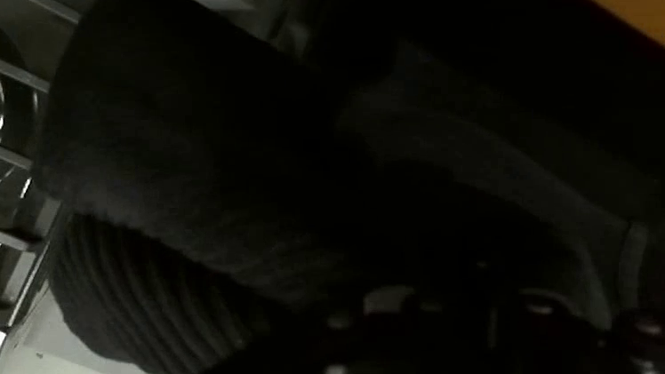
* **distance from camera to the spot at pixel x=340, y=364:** 11.2 cm
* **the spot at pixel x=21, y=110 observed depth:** 54.1 cm
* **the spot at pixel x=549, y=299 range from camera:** 13.1 cm
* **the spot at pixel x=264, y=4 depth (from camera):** 59.0 cm
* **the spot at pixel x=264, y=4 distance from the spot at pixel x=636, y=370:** 53.7 cm
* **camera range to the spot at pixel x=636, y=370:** 10.0 cm
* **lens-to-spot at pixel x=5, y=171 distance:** 53.1 cm
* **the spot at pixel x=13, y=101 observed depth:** 53.8 cm
